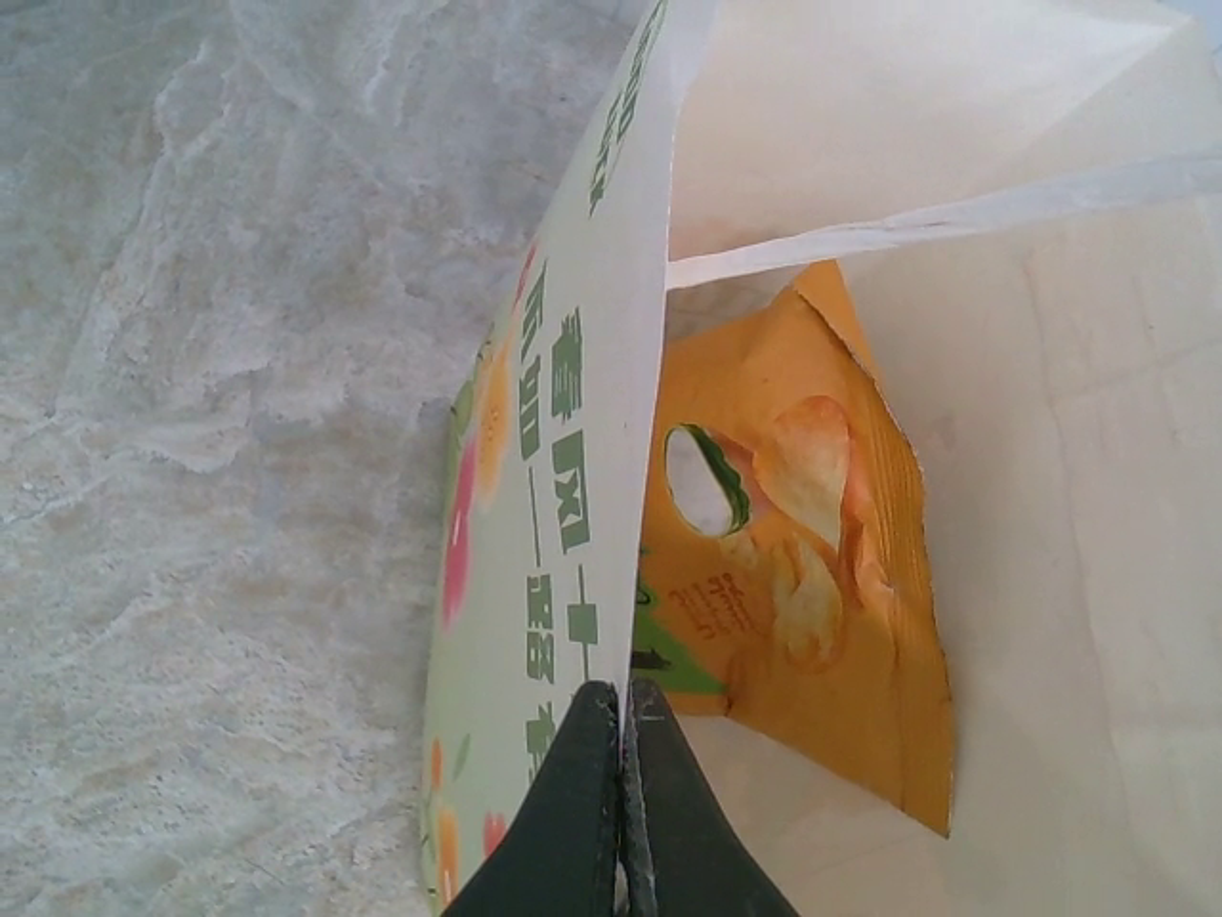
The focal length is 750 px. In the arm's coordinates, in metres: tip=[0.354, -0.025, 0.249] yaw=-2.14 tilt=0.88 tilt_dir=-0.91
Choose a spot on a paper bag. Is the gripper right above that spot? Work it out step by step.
Paper bag: at (1083, 333)
Where the gripper would land: (401, 720)
Error right in the image ≈ 0.119 m
Error up in the image ≈ 0.082 m
Image right, in the arm's axes = (cos(yaw), sin(yaw)) = (cos(-2.14), sin(-2.14)) = (-0.539, -0.842)
Image up, in the arm's axes = (-sin(yaw), cos(yaw)) = (0.842, -0.539)
Move = error right · image right + error up · image up = 0.119 · (-0.539, -0.842) + 0.082 · (0.842, -0.539) = (0.005, -0.144) m
Target = tip + move = (0.354, -0.025) + (0.005, -0.144) = (0.359, -0.169) m
Distance to move = √(0.005² + (-0.144)²) = 0.144 m
Lined up (within 0.02 m)? 0.144 ≥ 0.02, so no
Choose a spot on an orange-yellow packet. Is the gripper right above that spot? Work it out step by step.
Orange-yellow packet: at (791, 488)
Where the gripper would land: (401, 720)
Error right in the image ≈ 0.076 m
Error up in the image ≈ 0.057 m
Image right, in the arm's axes = (cos(yaw), sin(yaw)) = (cos(-2.14), sin(-2.14)) = (-0.539, -0.842)
Image up, in the arm's axes = (-sin(yaw), cos(yaw)) = (0.842, -0.539)
Move = error right · image right + error up · image up = 0.076 · (-0.539, -0.842) + 0.057 · (0.842, -0.539) = (0.007, -0.095) m
Target = tip + move = (0.354, -0.025) + (0.007, -0.095) = (0.361, -0.120) m
Distance to move = √(0.007² + (-0.095)²) = 0.095 m
Lined up (within 0.02 m)? 0.095 ≥ 0.02, so no
